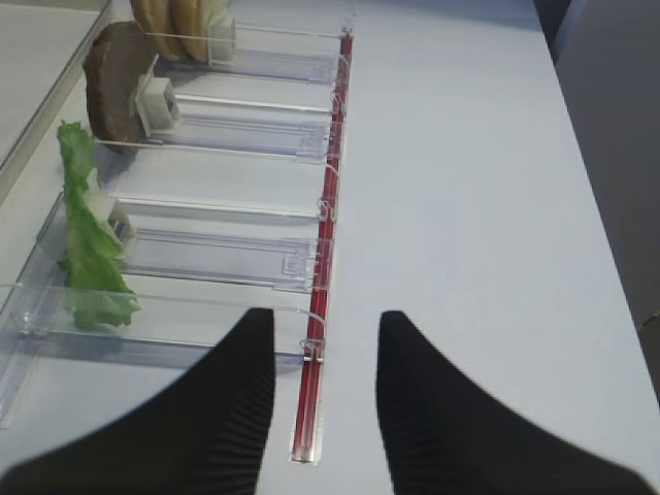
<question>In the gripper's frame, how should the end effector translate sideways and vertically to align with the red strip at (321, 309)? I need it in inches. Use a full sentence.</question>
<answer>The sideways and vertical offset from the gripper's axis to the red strip at (321, 309) is 0.2 in to the left and 3.7 in down.</answer>
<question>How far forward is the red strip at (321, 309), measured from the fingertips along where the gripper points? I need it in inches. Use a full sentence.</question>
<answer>Along where the gripper points, the separation between its tips and the red strip is 6.7 in.</answer>
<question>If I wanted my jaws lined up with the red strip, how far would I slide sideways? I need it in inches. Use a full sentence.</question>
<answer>Measured sideways from the fingers, the position of the red strip is 0.2 in to the left.</answer>
